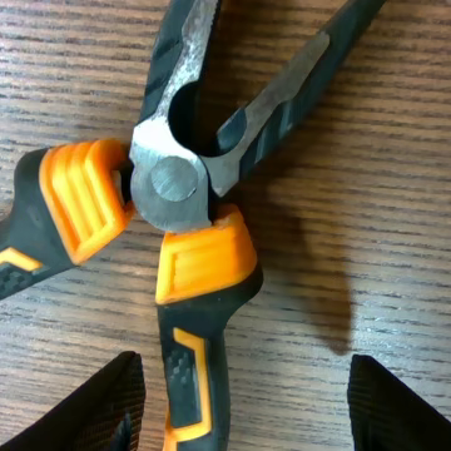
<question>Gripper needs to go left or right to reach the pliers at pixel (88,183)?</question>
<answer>Left, that's it.</answer>
